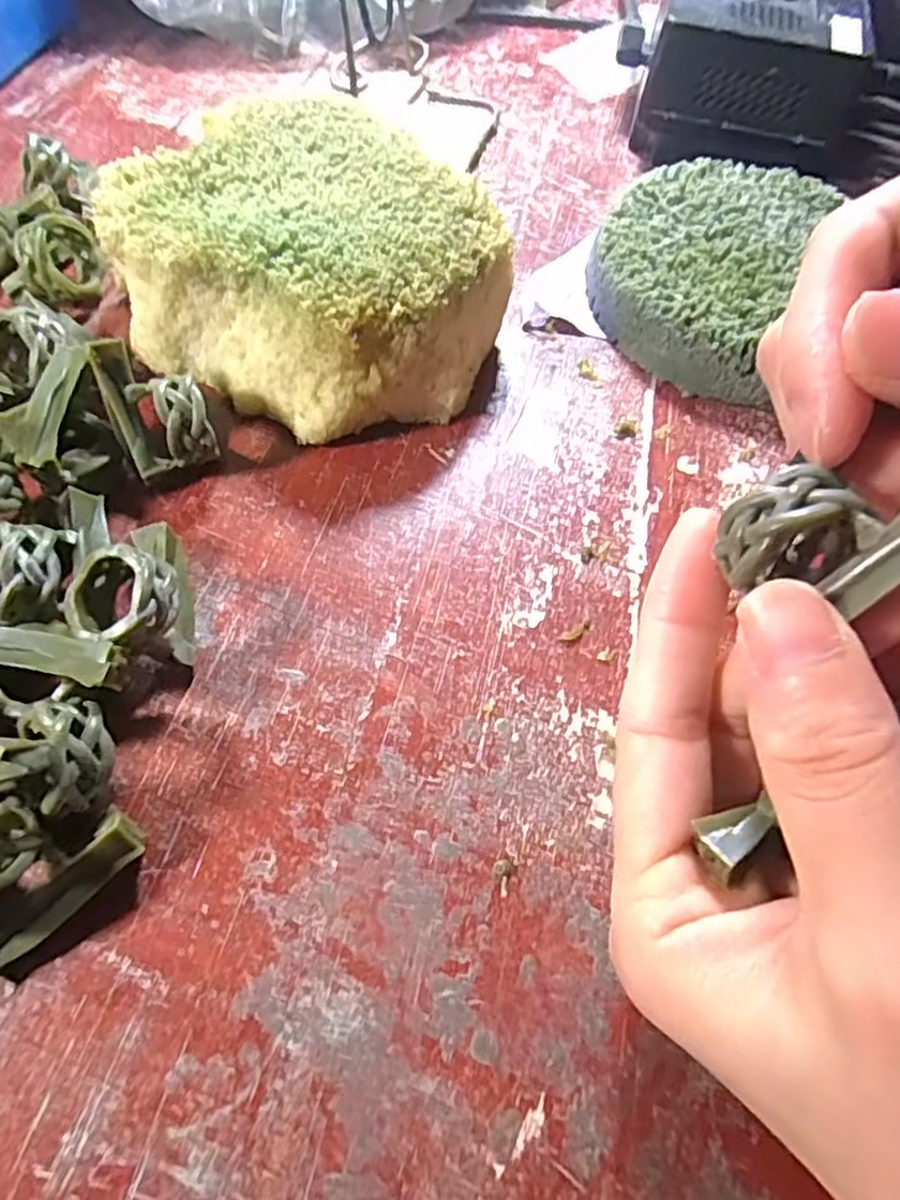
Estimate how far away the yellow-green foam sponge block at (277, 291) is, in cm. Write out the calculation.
Edges: (98, 243), (512, 243)
Physical size ~ 12.7 cm
Apparent size = 512 - 98 = 414 px
Focal length ~ 680 px
Distance = focal length * physical size / apparent size = 680 * 12.7 / 414 = 20.9 cm
